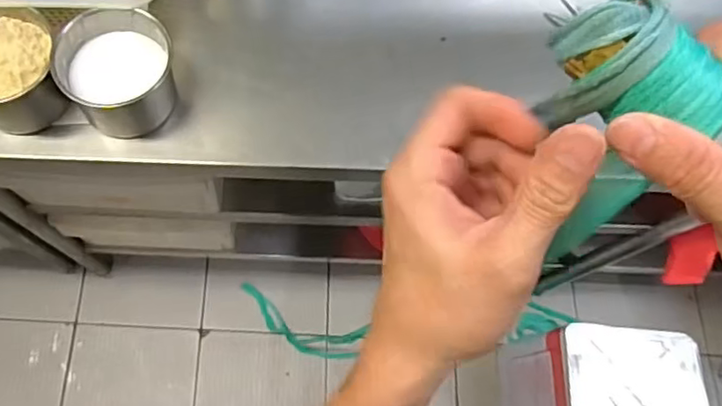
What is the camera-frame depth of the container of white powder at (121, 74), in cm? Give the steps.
Edges: (115, 9), (115, 138)
True size parallel to the image plane ≈ 14.2 cm
Size in the image = 138 - 9 = 129 px
Focal length ≈ 590 px
Distance from the camera = focal length × true size / size in the image = 590 × 14.2 / 129 = 64.9 cm
